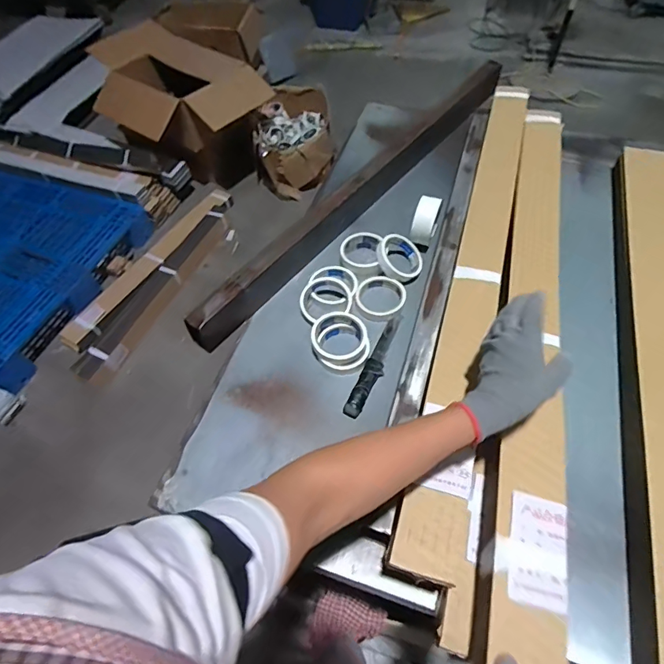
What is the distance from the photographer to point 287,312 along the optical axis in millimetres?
776

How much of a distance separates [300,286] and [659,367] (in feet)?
2.196

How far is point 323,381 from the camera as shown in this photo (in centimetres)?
70.4

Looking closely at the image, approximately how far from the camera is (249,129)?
1.658 m

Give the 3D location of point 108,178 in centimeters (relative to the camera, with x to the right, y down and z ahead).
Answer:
(-76.2, -52.6, 151.5)

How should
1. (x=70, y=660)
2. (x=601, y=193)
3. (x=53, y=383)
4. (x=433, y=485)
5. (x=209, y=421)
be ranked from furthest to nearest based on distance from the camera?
(x=53, y=383), (x=601, y=193), (x=209, y=421), (x=433, y=485), (x=70, y=660)

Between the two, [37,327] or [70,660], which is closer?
[70,660]

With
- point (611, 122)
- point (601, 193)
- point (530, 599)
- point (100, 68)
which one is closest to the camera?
point (530, 599)

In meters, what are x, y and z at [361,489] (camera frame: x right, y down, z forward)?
(0.026, 0.138, 0.387)

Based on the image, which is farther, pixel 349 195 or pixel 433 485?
pixel 349 195

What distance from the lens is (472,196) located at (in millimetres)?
780

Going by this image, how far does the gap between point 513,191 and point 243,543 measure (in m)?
0.725

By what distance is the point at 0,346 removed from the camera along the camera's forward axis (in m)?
1.350

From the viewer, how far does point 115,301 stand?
1.497 metres

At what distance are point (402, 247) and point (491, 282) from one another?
213mm

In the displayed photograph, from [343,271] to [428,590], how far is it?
50.9 cm

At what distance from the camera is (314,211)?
2.616 ft

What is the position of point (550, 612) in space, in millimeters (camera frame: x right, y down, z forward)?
(206, 265, 418)

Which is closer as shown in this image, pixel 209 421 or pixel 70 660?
pixel 70 660

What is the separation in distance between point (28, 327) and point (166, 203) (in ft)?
2.058

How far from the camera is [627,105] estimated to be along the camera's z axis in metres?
2.162

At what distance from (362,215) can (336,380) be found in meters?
0.374

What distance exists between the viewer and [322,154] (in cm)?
175.9
